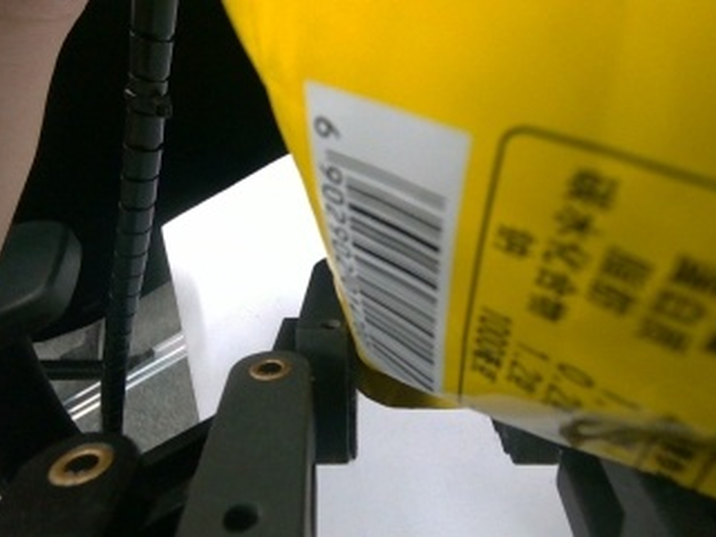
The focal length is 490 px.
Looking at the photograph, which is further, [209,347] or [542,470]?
[209,347]

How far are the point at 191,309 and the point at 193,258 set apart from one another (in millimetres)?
51

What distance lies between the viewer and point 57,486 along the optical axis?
57 millimetres

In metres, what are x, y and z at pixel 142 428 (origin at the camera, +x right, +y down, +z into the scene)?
(-0.493, 0.366, 1.124)

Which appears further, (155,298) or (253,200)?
(155,298)

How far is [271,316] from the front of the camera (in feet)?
0.954

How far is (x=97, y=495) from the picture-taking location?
56 millimetres

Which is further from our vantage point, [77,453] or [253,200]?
[253,200]

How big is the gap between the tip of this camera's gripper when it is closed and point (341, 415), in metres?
0.036

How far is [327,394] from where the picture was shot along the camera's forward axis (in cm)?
8.4

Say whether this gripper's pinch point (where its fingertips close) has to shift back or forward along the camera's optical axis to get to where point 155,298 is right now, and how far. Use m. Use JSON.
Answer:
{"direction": "forward", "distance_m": 1.257}

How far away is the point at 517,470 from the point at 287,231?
217mm

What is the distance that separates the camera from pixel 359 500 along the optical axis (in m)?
0.200

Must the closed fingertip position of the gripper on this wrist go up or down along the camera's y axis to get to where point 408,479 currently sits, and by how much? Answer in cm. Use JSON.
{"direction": "down", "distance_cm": 7.8}

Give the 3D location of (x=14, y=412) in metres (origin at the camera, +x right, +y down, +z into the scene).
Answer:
(-0.205, 0.086, 0.296)

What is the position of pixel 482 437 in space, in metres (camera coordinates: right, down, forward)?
(0.051, 0.070, 0.198)

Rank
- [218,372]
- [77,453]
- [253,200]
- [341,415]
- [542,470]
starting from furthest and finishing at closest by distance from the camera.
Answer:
1. [253,200]
2. [218,372]
3. [542,470]
4. [341,415]
5. [77,453]

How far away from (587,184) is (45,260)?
0.295 metres

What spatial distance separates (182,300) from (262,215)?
0.083 meters

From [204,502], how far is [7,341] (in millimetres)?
251

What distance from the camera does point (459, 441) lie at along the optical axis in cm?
20.0

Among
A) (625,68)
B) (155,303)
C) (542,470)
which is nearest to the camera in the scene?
(625,68)

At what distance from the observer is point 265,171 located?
0.400 m

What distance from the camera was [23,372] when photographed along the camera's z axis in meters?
0.290

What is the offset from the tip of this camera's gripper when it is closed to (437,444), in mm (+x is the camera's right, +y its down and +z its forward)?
(20, 66, 92)

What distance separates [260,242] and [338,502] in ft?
0.624

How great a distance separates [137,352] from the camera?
4.203ft
